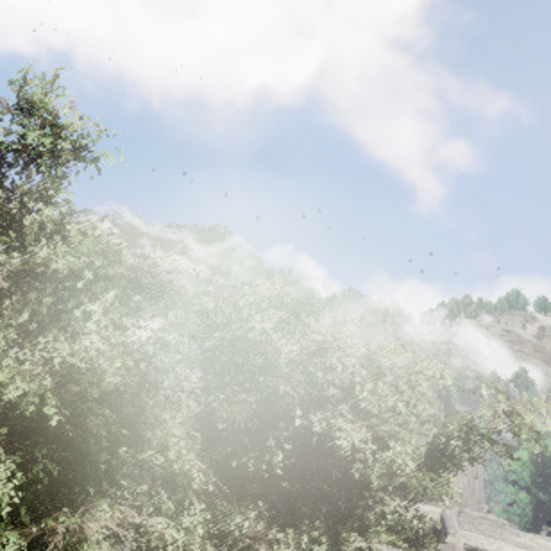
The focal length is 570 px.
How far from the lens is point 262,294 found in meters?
13.6

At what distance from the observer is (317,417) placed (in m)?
10.7

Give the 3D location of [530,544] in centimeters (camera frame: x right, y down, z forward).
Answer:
(675, 702, 1803)

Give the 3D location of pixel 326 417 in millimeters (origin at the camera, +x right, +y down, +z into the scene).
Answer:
(812, 2399, 10971)

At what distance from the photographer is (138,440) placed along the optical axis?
6.50 meters

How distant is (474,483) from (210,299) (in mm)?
27510

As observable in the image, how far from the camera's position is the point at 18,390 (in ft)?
16.1

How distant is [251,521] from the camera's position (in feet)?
37.0

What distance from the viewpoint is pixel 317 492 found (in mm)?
12077

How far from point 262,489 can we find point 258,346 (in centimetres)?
415

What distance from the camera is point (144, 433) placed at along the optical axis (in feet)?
20.8

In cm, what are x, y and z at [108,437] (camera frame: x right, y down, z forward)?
(-181, 165, 636)

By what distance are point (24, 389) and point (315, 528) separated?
8.39 metres

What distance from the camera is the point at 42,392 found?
15.9ft

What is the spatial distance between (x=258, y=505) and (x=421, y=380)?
4.91 meters

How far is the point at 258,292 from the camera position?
13377mm
